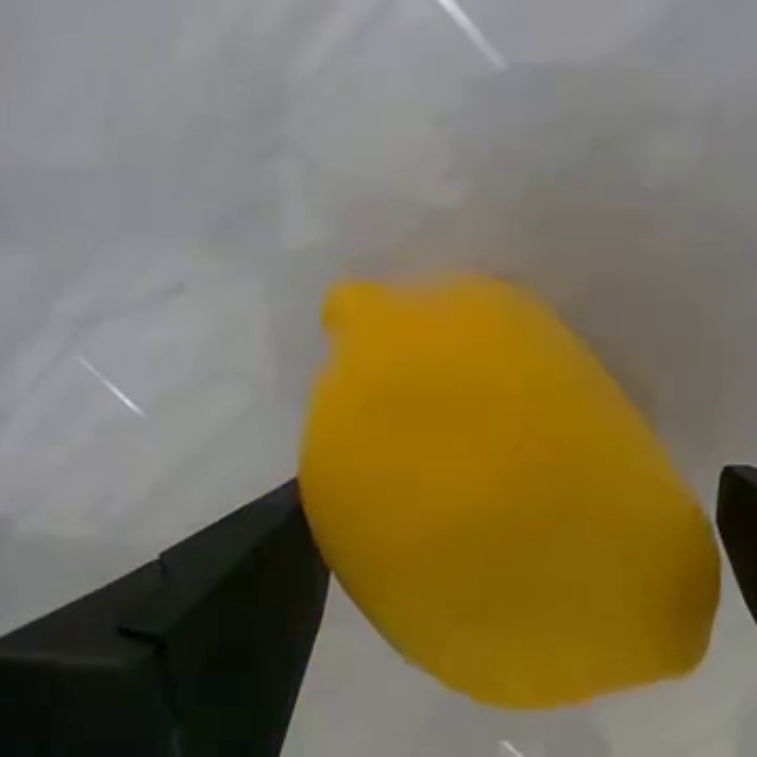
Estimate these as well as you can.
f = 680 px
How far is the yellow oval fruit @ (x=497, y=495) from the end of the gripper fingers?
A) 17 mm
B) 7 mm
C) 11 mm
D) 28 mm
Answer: D
